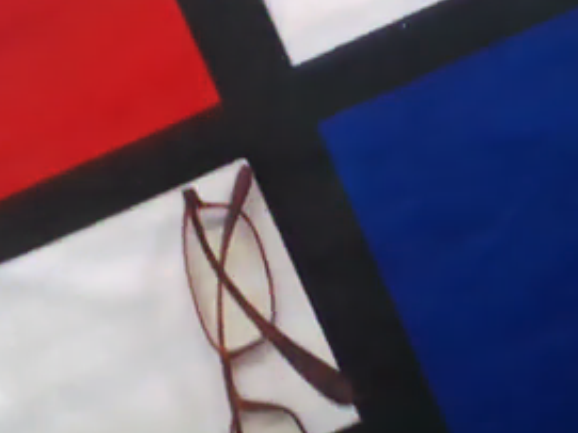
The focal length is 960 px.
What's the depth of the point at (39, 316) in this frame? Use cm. 32.3 centimetres.
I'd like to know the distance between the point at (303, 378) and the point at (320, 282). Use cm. 3.2 centimetres.
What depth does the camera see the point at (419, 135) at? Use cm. 32.2 centimetres.
